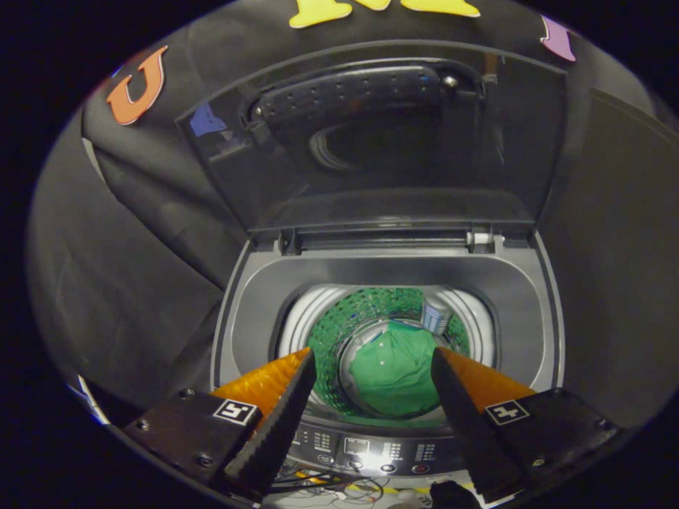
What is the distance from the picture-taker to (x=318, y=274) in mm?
267

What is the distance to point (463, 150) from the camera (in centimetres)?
15.9

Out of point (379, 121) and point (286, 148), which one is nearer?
point (379, 121)

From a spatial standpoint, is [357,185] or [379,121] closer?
[379,121]

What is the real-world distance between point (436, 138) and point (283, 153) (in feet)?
0.451

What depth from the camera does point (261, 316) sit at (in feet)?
0.867

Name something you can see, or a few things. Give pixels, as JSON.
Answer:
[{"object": "drum", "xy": [331, 331]}, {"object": "green garment", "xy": [395, 375]}, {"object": "top-loading washing machine", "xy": [386, 272]}]

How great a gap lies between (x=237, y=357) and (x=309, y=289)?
0.131 metres

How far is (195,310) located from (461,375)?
1.048m

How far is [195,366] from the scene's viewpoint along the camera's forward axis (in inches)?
32.23

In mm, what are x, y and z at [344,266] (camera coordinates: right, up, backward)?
(5, -15, -249)

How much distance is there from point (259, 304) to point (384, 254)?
0.161 m

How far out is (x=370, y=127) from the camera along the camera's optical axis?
166 millimetres

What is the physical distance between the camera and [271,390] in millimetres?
96

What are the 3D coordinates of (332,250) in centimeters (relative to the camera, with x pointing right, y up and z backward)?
(-0.7, 0.4, -25.0)

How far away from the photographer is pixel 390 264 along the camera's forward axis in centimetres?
23.0

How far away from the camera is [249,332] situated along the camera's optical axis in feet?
0.802

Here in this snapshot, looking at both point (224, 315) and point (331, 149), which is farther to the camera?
point (224, 315)
